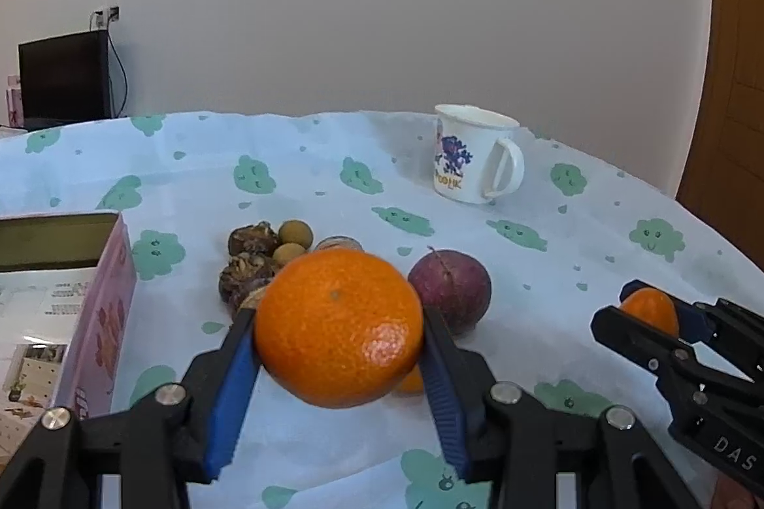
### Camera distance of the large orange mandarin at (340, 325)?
0.095 metres

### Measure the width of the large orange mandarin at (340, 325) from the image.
0.046 metres

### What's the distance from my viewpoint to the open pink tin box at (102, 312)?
0.172 metres

